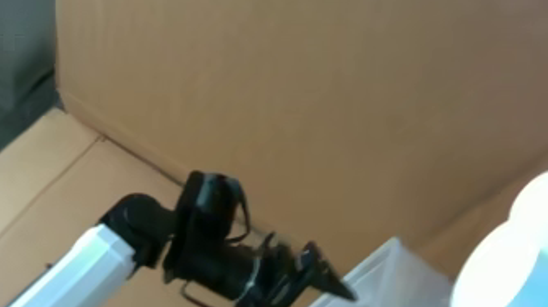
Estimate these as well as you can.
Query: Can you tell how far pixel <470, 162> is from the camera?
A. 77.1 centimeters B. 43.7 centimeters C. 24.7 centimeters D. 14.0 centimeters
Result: A
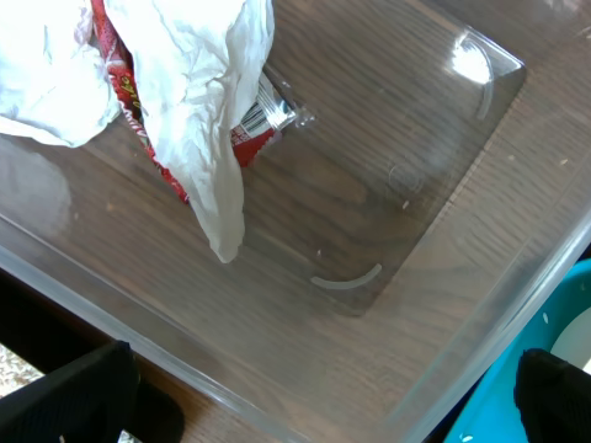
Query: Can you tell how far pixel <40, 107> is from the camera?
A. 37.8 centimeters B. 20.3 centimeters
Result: B
